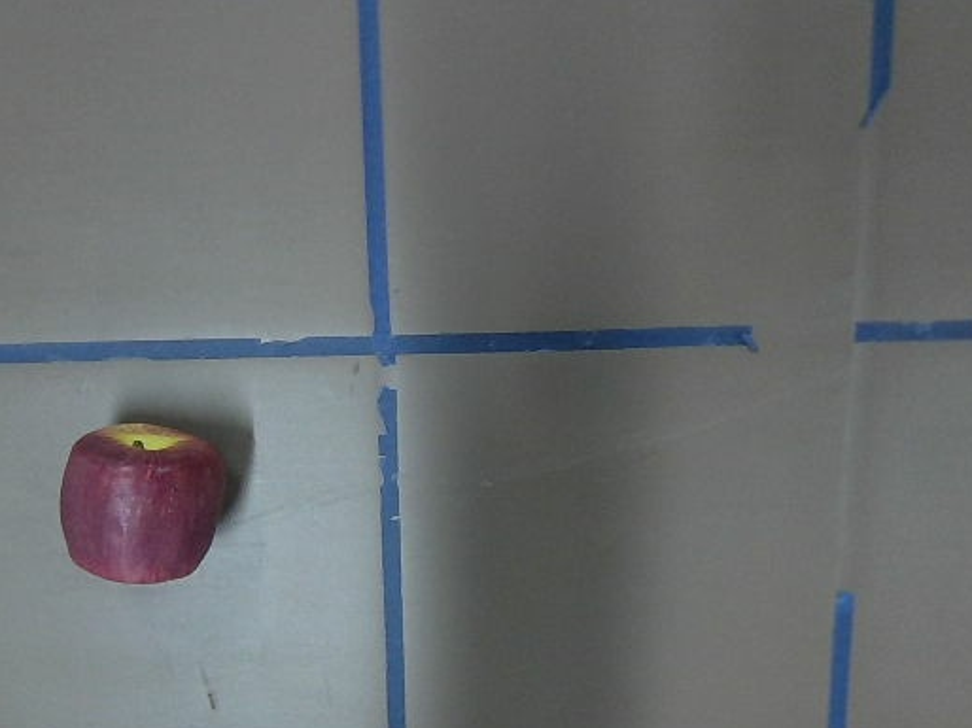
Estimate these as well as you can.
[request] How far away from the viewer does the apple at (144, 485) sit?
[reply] Approximately 15.5 inches
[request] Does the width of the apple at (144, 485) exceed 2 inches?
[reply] Yes
